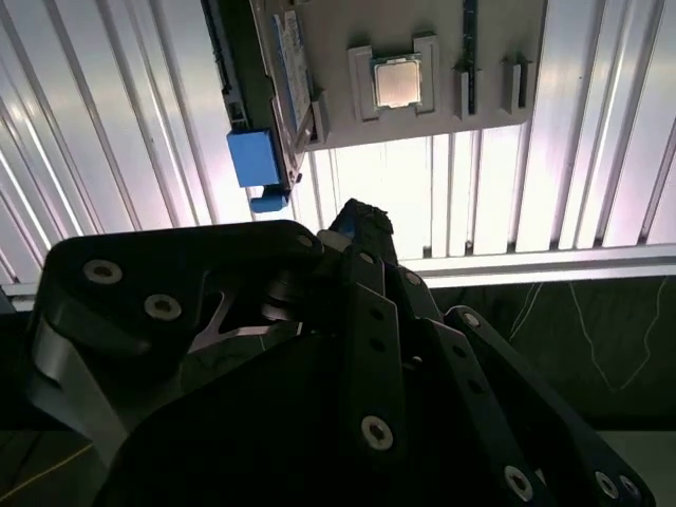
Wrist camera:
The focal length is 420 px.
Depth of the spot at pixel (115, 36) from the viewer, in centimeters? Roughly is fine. Its depth is about 32 centimeters.
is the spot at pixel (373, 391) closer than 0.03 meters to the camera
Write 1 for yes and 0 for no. 0
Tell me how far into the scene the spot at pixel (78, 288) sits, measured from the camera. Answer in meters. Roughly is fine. 0.07 meters or so.
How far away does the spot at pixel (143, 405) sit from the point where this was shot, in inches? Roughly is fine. Roughly 3 inches from the viewpoint.
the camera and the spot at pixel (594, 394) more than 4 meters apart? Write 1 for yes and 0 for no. 0
